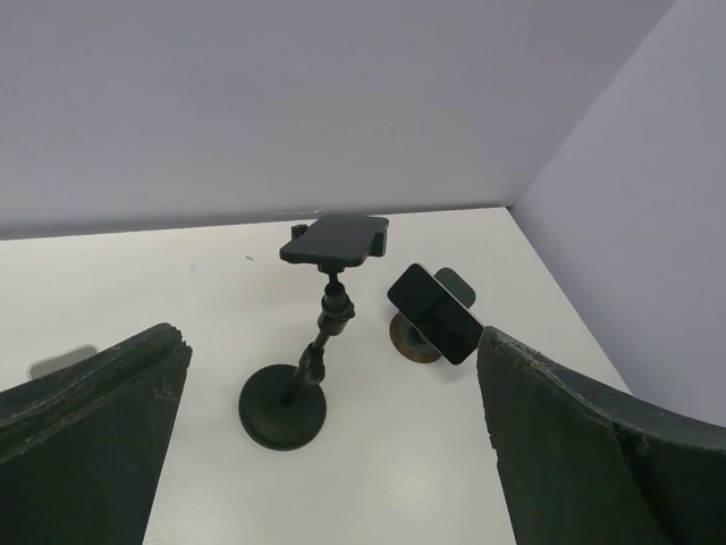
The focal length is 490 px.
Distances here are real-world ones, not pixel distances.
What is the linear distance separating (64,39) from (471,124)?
591 millimetres

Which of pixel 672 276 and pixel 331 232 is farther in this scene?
pixel 672 276

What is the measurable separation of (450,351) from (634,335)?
0.399 m

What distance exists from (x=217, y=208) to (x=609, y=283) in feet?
2.302

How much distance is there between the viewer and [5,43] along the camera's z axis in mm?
479

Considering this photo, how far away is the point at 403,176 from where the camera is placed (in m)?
0.875

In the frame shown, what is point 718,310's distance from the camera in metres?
0.752

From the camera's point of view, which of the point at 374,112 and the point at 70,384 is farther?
the point at 374,112

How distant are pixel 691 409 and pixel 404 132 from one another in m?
0.639

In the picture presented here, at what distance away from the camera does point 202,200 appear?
2.445 feet

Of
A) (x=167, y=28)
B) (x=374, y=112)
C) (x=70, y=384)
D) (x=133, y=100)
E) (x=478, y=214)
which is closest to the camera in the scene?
(x=70, y=384)

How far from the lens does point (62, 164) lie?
0.609m

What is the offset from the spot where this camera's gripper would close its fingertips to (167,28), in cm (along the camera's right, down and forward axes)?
(-20.3, -28.3, 37.7)

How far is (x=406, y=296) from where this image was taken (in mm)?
708

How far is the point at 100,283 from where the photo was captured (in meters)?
0.653

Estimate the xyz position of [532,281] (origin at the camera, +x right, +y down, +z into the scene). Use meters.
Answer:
(0.319, 0.016, 0.940)

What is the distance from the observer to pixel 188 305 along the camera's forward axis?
67.6 centimetres

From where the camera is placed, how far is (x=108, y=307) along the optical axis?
0.636 meters

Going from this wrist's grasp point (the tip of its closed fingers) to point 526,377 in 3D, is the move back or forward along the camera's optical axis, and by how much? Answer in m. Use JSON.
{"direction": "back", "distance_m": 0.043}

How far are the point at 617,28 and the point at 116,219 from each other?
815 millimetres

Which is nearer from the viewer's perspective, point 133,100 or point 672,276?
point 133,100

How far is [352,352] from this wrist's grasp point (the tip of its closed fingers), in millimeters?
574

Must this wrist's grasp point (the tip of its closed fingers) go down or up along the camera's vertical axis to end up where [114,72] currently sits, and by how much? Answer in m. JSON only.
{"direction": "up", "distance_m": 0.243}

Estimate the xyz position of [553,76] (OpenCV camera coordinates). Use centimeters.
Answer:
(30.6, -31.5, 80.4)

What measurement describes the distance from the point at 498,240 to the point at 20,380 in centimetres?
81.3

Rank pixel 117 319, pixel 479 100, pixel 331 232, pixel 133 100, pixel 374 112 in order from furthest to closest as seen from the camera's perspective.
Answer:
1. pixel 479 100
2. pixel 374 112
3. pixel 117 319
4. pixel 133 100
5. pixel 331 232

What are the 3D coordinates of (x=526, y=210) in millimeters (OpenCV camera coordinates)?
(348, -131, 1060)
